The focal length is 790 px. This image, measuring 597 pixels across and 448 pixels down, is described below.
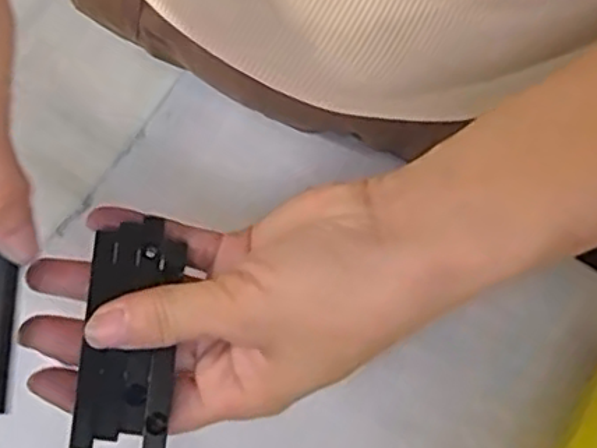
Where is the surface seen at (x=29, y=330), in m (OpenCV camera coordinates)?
(-0.097, 0.038, 0.271)

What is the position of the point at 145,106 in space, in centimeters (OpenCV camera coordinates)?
(-8.5, -6.4, 41.9)

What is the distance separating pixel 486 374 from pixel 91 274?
21.3 cm

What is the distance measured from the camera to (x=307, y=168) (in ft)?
1.409

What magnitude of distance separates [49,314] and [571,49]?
224mm

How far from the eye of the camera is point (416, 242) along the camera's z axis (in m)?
0.248

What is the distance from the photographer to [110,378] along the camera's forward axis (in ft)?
0.860

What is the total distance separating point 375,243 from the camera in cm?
25.0

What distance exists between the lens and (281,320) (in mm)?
245

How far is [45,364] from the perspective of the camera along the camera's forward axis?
26.9 centimetres

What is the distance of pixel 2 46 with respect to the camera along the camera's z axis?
0.760 feet

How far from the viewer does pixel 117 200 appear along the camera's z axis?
1.329 ft

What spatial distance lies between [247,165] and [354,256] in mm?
189

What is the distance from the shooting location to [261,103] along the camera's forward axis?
380mm

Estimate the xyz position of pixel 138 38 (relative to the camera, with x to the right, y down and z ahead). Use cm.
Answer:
(-7.9, -9.2, 37.4)
